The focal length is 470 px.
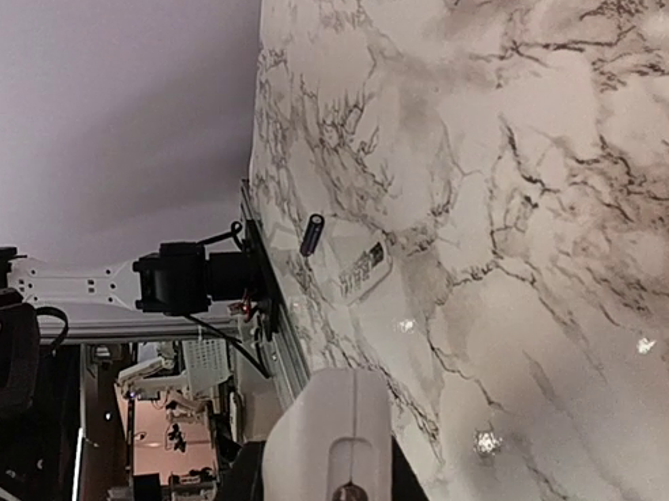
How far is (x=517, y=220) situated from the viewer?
0.142 m

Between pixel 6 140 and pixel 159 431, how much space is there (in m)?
3.579

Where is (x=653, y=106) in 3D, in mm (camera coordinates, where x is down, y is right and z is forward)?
(-32, 75, 89)

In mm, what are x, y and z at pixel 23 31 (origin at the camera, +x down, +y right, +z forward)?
(-314, -450, 524)

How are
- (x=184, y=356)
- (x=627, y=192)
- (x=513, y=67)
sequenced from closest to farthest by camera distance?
(x=627, y=192) → (x=513, y=67) → (x=184, y=356)

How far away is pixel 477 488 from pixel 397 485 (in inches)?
4.27

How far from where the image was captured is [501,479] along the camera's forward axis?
14.9 cm

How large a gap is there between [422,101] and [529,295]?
9.9 cm

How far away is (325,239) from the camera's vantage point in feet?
1.103

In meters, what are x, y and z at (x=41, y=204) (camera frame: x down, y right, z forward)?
(-0.070, -0.480, 0.663)

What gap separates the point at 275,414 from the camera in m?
0.556

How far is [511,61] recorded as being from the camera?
13.6 cm

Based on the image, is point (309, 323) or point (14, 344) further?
point (309, 323)

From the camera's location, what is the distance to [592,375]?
11.2 centimetres

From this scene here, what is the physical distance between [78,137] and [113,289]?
0.281 metres

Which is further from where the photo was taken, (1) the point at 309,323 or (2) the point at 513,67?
(1) the point at 309,323

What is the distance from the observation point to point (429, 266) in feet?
0.653

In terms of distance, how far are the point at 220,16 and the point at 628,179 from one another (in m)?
0.645

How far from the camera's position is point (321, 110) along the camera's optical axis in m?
0.331

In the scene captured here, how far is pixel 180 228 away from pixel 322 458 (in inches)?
29.68

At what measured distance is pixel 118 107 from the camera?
0.630m

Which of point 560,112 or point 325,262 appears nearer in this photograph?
point 560,112

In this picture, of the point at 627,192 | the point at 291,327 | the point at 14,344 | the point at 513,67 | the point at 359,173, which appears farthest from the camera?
the point at 291,327
